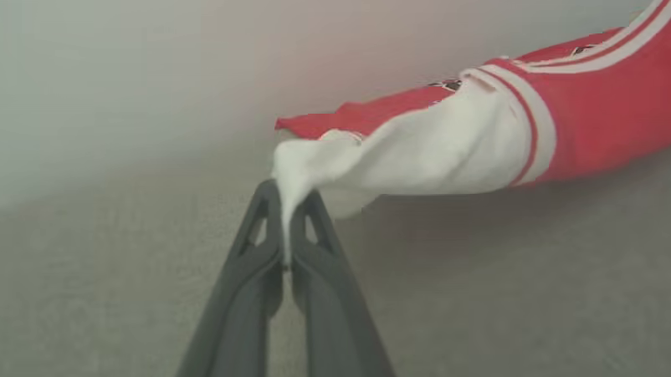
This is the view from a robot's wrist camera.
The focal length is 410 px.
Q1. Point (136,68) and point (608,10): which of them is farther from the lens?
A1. point (608,10)

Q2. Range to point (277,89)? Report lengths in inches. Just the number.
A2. 18.4

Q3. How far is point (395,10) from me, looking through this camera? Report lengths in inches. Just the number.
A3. 17.8

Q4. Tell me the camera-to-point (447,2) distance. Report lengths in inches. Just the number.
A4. 18.2

